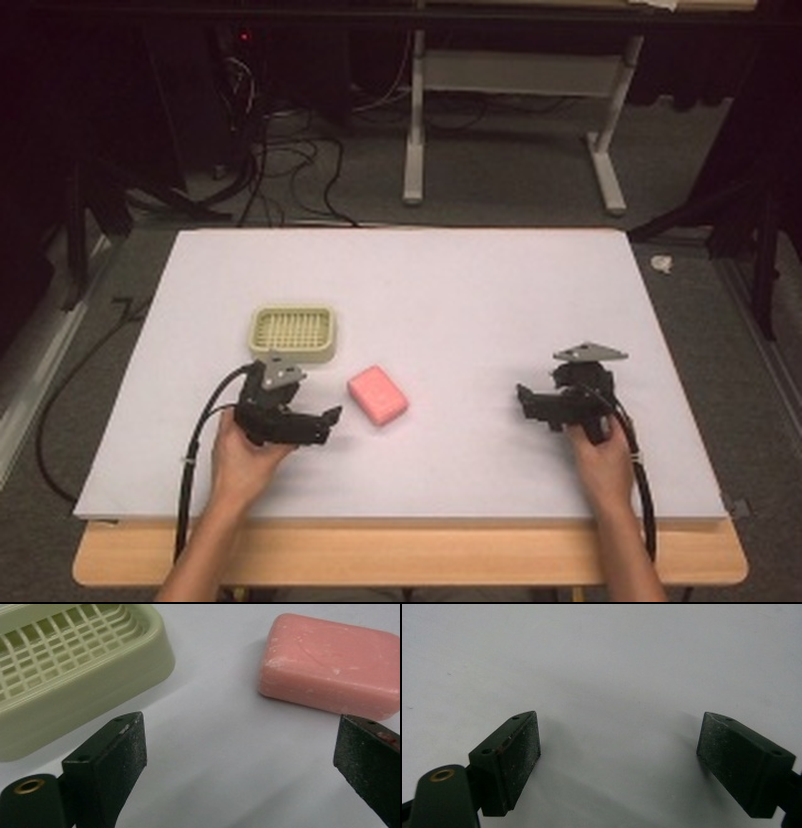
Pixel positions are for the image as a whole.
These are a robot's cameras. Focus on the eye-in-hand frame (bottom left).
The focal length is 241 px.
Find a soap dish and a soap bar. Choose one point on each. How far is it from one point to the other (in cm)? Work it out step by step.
Soap dish: pixel (65, 663), depth ≈ 14.4 cm
Soap bar: pixel (334, 665), depth ≈ 12.7 cm
Offset in the image plane ≈ 15.4 cm
Depth offset = 14.4 - 12.7 = 1.7 cm
Distance = √(offset in the image plane² + depth offset²) = √(15.4² + 1.7²) = 15.5 cm
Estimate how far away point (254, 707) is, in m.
0.147
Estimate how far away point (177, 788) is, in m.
0.123
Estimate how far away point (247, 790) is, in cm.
12.2
